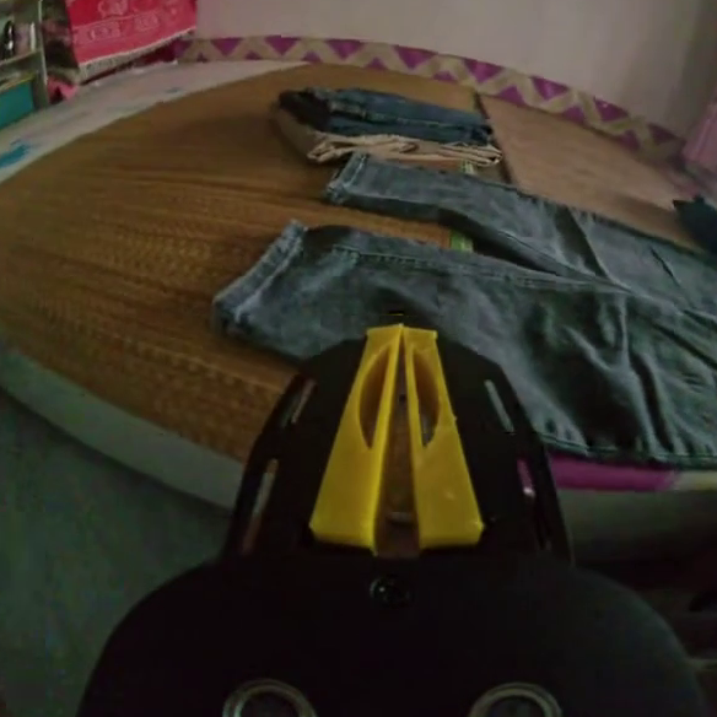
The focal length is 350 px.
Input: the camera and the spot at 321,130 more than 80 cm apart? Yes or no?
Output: No
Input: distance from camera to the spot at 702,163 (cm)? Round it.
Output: 114 cm
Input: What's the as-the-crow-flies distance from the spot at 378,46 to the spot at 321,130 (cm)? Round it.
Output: 171 cm
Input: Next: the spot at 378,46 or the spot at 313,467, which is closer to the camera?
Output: The spot at 313,467
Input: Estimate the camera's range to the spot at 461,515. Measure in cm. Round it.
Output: 6 cm
